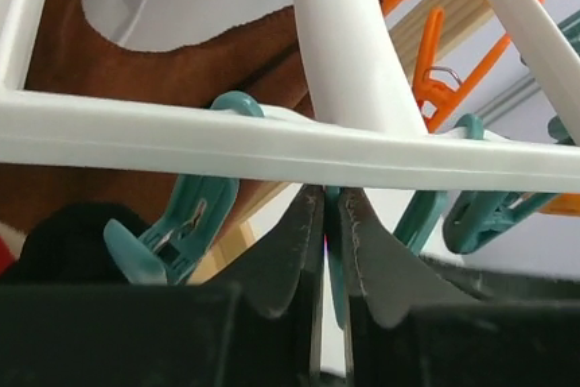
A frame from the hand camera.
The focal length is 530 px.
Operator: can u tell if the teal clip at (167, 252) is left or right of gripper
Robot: left
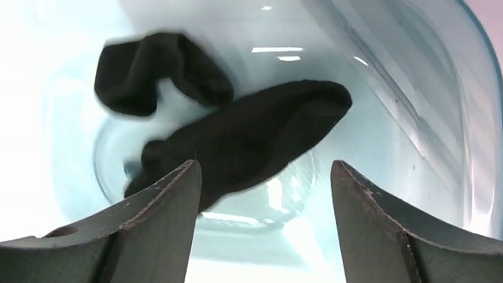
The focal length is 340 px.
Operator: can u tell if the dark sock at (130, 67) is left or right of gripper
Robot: left
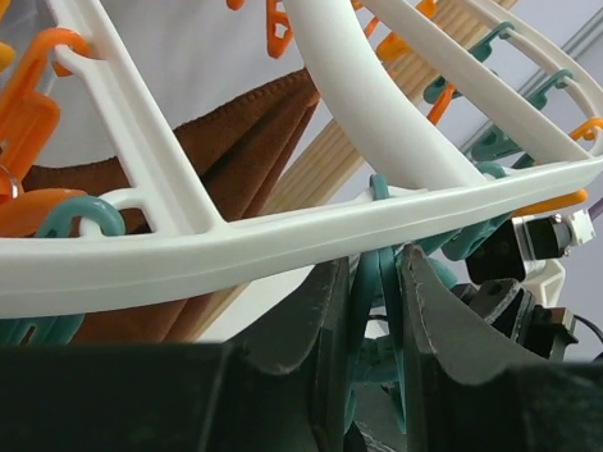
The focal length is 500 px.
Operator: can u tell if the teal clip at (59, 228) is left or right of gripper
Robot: left
